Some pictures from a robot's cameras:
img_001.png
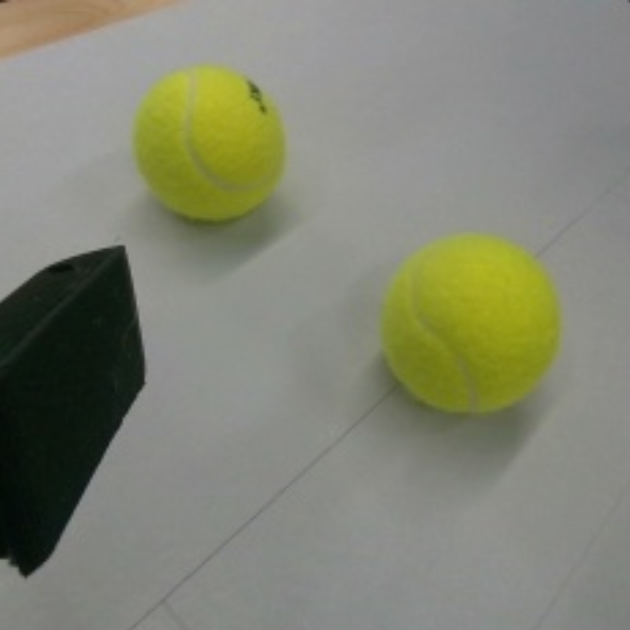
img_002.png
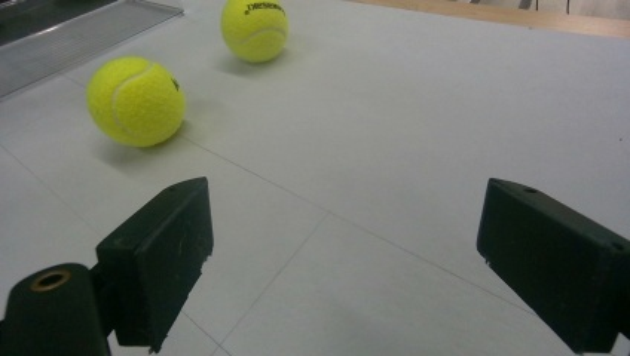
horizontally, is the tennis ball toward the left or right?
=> left
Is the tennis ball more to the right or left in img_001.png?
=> left
